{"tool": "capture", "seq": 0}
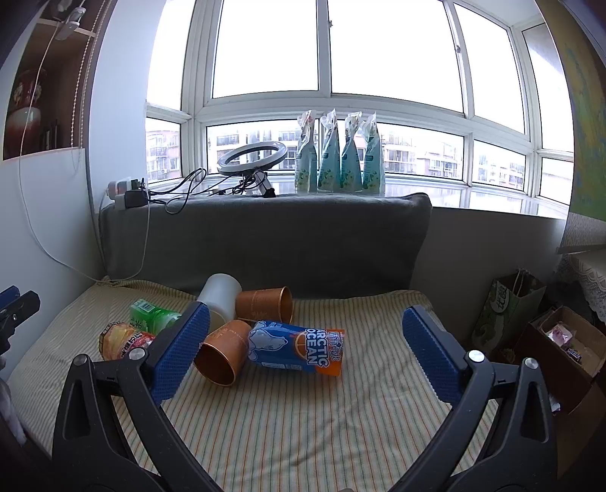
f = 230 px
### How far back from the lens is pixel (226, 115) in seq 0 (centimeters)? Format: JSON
{"result_cm": 106.3}

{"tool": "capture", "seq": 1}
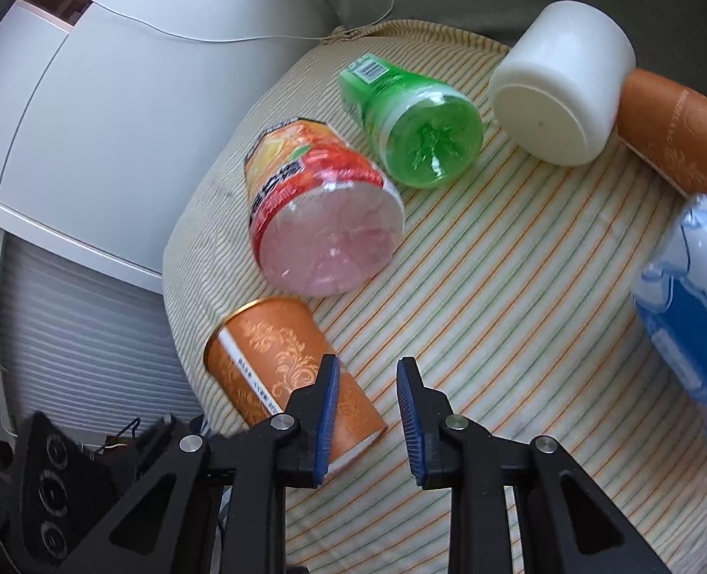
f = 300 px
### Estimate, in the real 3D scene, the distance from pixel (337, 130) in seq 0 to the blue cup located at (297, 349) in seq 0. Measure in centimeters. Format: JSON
{"result_cm": 52.4}

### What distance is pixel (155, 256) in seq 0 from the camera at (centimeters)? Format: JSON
{"result_cm": 47.1}

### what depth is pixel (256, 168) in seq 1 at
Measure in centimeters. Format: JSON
{"result_cm": 16.1}

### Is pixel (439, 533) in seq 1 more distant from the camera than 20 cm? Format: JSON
{"result": false}

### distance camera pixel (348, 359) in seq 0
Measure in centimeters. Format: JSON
{"result_cm": 30.0}

